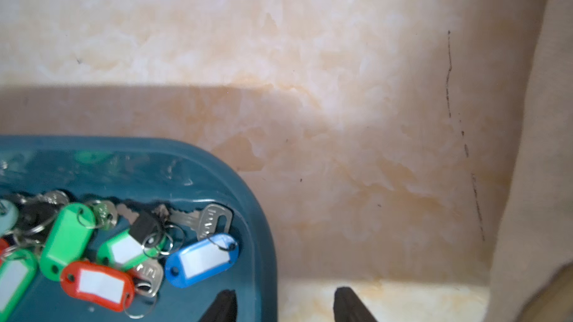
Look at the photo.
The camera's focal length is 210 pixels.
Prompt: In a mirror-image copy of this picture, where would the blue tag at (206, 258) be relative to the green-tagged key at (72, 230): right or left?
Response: left

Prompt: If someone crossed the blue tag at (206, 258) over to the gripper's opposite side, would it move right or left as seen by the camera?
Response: right

